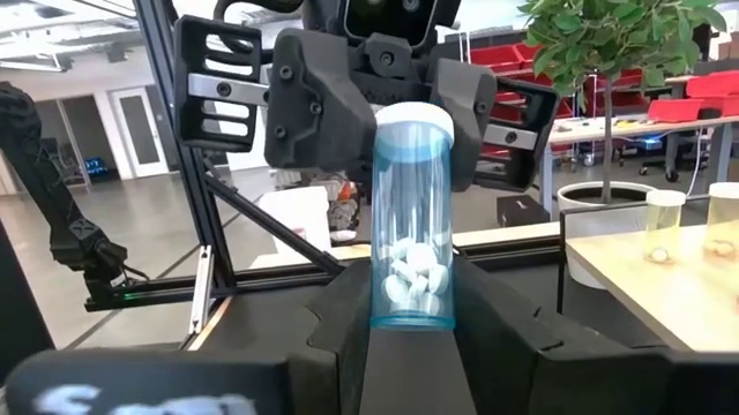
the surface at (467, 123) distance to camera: 13.7 cm
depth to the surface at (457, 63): 17.4 cm
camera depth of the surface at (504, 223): 290.4 cm
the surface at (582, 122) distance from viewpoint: 275.1 cm
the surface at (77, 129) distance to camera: 441.7 cm
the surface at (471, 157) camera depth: 12.4 cm
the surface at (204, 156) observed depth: 63.4 cm
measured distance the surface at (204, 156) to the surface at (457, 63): 56.2 cm
